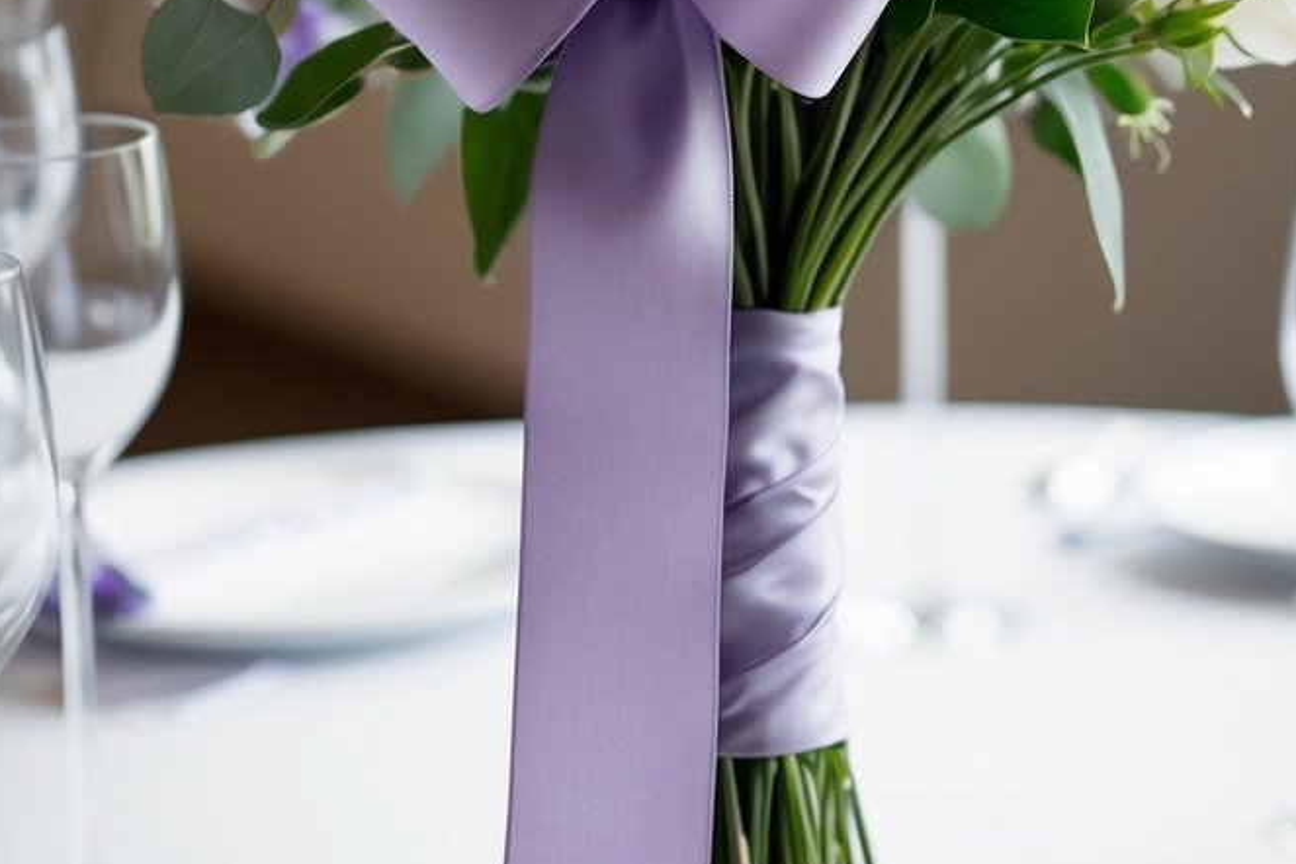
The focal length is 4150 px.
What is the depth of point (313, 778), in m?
1.086
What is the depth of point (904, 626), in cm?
119.4
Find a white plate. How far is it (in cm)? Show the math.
Pixel: (313, 540)
Endpoints: (100, 554), (513, 520)
Size in the image = sqrt((513 - 100)**2 + (554 - 520)**2) = 414 px
True size ~ 12.3 cm
Depth = focal length * true size / size in the image = 4150 * 12.3 / 414 = 123.3 cm
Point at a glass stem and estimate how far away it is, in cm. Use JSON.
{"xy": [77, 691], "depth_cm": 101.7}
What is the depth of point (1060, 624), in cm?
119.6
